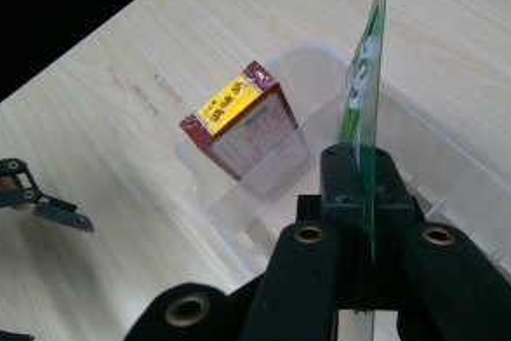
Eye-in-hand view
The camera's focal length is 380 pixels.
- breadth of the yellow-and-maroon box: 57 millimeters
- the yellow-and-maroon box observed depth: 220 millimeters
